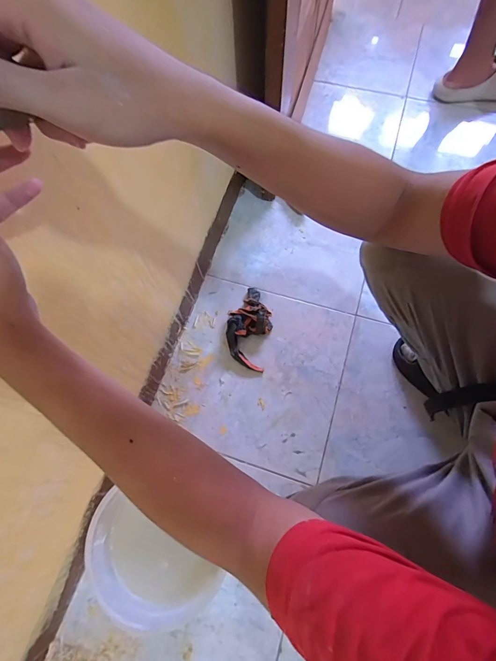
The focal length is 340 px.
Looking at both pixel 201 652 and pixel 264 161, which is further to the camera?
pixel 201 652

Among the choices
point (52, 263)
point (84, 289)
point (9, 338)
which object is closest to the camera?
point (9, 338)

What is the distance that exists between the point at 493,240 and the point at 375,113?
1.233m

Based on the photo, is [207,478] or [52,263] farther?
[52,263]

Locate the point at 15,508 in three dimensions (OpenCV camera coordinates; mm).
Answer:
(-281, 215, 413)

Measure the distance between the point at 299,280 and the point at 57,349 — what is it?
0.698 meters

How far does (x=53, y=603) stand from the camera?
57.5cm

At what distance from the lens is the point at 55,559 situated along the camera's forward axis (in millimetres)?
536

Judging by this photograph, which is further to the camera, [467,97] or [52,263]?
[467,97]

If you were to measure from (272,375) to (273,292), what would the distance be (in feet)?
0.695

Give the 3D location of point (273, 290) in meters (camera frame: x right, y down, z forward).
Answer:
(0.065, -0.100, 0.859)

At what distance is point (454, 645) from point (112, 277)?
0.471 m

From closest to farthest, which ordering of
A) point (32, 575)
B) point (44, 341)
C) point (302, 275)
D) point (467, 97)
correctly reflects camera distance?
point (44, 341) < point (32, 575) < point (302, 275) < point (467, 97)

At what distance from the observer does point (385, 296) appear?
474mm

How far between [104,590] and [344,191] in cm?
61.1

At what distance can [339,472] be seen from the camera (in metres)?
0.700

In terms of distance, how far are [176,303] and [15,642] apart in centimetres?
59.5

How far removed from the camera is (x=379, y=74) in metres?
1.182

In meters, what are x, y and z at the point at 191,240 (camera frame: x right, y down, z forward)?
(-0.123, -0.197, 0.745)

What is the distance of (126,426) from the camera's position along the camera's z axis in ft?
0.827

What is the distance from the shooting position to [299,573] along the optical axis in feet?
0.731

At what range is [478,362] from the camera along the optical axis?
446 millimetres

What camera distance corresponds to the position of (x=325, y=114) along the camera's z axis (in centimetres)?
111.4
